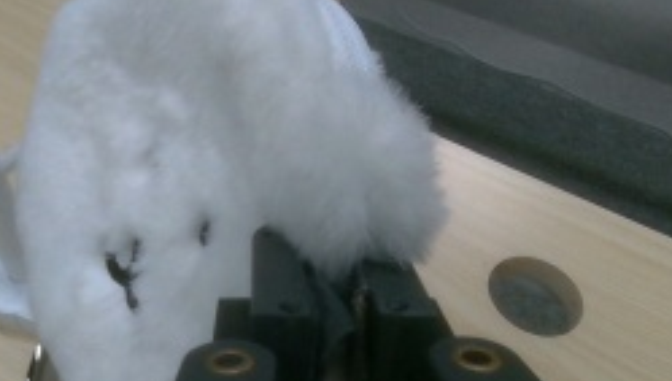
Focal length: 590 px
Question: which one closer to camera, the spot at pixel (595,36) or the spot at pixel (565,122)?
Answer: spot at pixel (565,122)

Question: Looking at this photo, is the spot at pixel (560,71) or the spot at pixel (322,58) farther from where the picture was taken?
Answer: spot at pixel (560,71)

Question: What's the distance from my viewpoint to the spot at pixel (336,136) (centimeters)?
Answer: 10.2

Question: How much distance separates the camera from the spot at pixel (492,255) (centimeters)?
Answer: 34.3

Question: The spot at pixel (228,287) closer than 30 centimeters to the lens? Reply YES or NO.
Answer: YES

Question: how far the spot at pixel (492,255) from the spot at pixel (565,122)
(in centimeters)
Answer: 126.4

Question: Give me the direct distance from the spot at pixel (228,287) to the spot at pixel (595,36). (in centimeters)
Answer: 183.7

